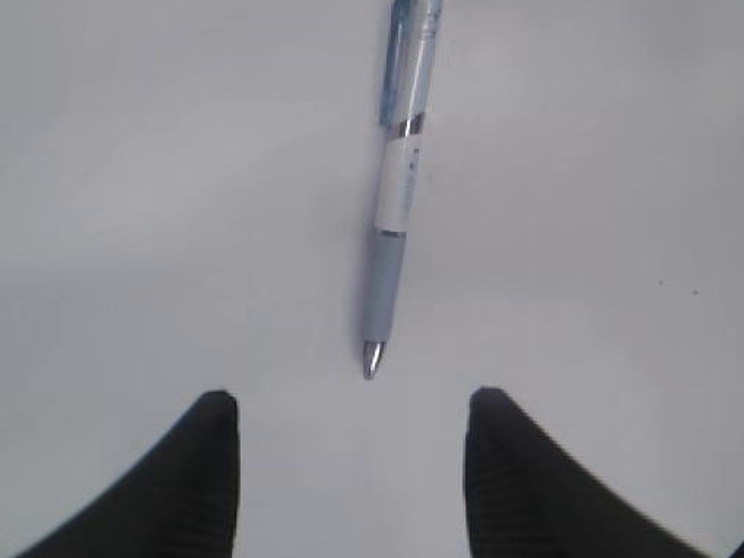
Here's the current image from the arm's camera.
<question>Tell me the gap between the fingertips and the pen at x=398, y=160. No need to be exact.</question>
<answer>13 cm</answer>
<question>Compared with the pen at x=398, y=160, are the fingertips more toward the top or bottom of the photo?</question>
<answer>bottom</answer>
